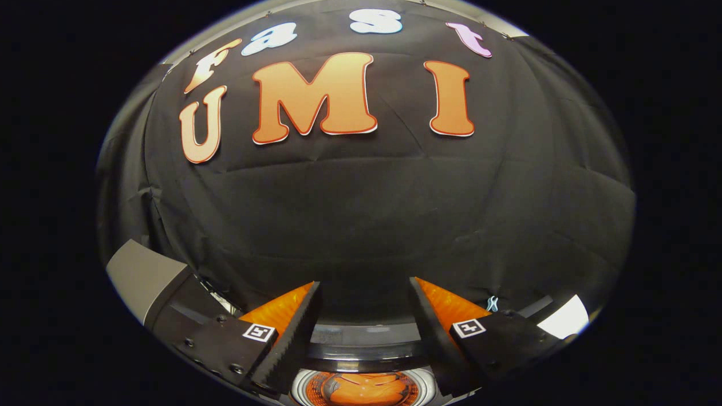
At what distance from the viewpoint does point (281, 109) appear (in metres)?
0.451

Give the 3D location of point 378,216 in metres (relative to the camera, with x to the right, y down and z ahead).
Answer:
(0.055, 0.051, 0.594)

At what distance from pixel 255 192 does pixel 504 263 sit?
1230mm

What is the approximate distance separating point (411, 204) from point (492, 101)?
0.562 meters

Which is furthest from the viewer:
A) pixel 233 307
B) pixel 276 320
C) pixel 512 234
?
pixel 233 307

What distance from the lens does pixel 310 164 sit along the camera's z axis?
0.525 metres

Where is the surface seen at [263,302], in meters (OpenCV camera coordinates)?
(-0.563, 0.643, 0.788)

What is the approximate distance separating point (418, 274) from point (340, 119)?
0.722 m

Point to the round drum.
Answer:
(364, 391)

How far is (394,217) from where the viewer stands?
1.954 feet

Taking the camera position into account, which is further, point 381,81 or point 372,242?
point 372,242

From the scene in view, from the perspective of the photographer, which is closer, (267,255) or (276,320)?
(276,320)

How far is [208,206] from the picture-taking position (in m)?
0.569

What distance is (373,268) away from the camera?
0.675 metres

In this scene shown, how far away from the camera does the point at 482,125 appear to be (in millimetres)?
478

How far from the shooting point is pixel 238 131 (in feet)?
1.521

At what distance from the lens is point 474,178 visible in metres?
0.553

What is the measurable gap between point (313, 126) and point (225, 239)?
0.647 m
